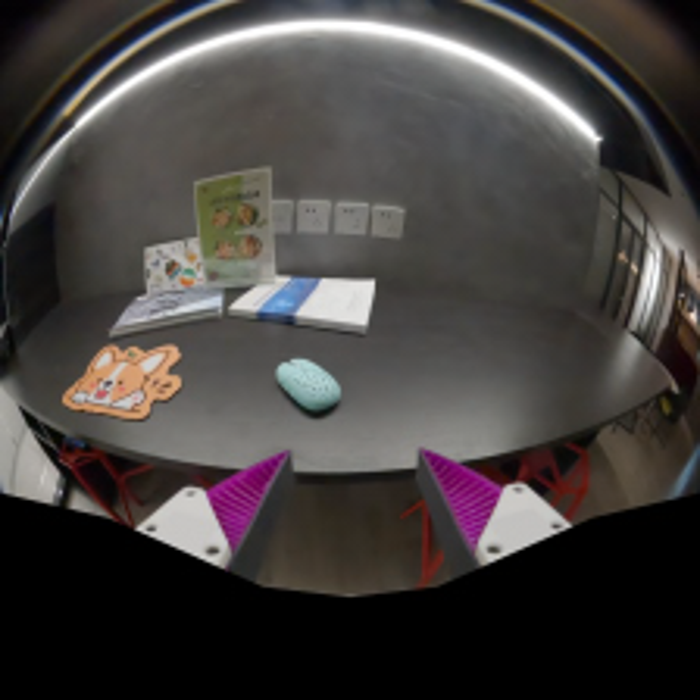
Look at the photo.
Operator: Where along the depth axis is the pale teal mouse at pixel (307, 385), counting from the camera (centimeters)?
Robot: About 34.0 cm
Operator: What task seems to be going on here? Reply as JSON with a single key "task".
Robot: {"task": "possibly moving the teal mouse-like object onto the orange dog-shaped mat"}
Operator: How far does the camera sit from the orange fox-shaped mouse mat at pixel (126, 382) (centimeters)?
Robot: About 33.2 cm
Operator: how far away is the upright picture card at pixel (232, 223) from the camera in this shot
In centimeters, please.
Robot: About 59.2 cm
Operator: Please report the distance between the lens and the dark round table at pixel (439, 376). In centimeters, please.
Robot: About 42.4 cm
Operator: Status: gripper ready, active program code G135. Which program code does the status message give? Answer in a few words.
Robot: G135
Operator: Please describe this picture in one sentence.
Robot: A gripper with purple ridged fingers faces a dark table holding a pale teal mouse-like object, an orange cartoon dog mat, some booklets and upright printed cards, with a grey wall and sockets behind.
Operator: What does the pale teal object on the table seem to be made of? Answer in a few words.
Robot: Probably plastic
